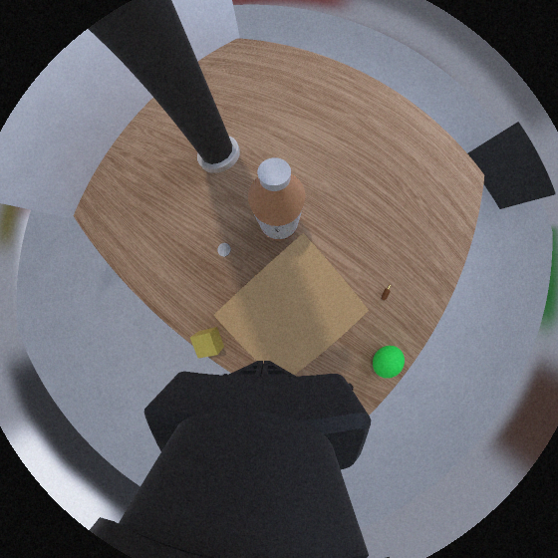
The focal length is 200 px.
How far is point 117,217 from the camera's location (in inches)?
14.08

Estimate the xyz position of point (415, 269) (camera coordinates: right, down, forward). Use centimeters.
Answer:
(28.8, -2.0, 34.7)

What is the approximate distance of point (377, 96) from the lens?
0.329 meters

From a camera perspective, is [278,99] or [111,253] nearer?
[278,99]

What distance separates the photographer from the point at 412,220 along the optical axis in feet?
1.126

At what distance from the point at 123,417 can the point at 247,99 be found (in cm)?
273.9

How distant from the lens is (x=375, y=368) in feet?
1.043

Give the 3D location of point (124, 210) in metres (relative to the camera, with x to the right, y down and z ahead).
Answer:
(-0.381, -0.168, 0.356)

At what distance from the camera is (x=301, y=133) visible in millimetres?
341

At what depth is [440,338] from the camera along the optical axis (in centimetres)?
118.1

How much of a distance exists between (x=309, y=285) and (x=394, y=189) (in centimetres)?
28.3

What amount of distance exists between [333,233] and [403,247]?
6.16 inches

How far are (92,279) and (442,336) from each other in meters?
3.125

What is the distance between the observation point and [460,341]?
46.32 inches

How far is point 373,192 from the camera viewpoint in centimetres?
34.3
